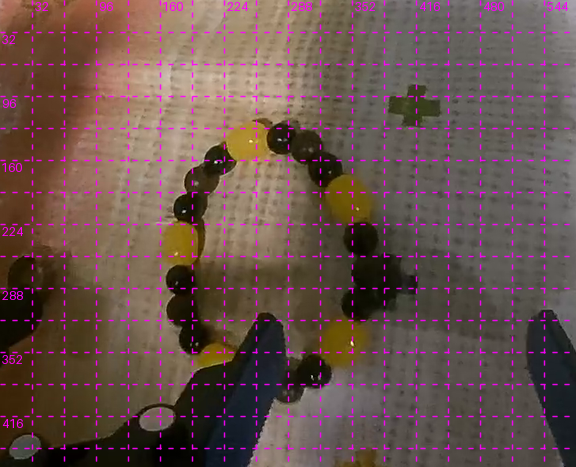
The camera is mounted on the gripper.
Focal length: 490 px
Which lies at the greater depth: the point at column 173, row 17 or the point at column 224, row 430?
the point at column 173, row 17
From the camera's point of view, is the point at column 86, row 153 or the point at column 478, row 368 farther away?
the point at column 86, row 153
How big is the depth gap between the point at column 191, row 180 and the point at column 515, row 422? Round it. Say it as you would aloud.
four centimetres
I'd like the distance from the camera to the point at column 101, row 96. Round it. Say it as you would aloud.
eighteen centimetres
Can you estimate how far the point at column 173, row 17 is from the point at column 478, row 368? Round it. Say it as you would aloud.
seventeen centimetres
